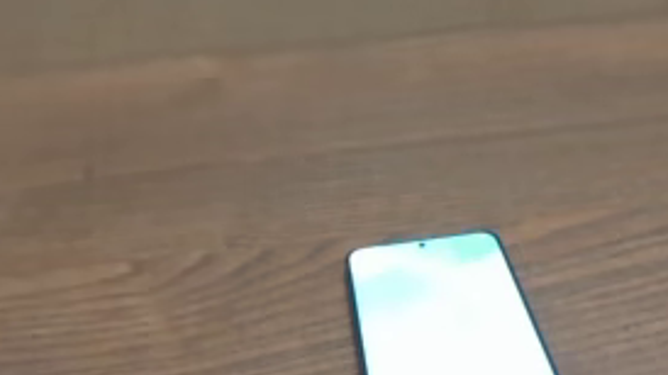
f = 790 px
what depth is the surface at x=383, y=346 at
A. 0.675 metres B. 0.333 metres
B
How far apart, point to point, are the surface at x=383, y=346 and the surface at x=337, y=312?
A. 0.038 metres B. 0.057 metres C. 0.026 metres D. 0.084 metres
A
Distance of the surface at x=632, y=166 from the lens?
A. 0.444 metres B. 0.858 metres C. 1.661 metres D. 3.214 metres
A
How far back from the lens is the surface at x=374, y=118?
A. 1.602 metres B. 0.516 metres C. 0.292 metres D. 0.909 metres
B
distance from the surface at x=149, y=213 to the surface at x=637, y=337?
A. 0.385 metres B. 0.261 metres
B
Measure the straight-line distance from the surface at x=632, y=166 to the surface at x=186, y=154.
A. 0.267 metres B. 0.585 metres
A
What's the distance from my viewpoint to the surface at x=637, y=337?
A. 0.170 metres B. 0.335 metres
B
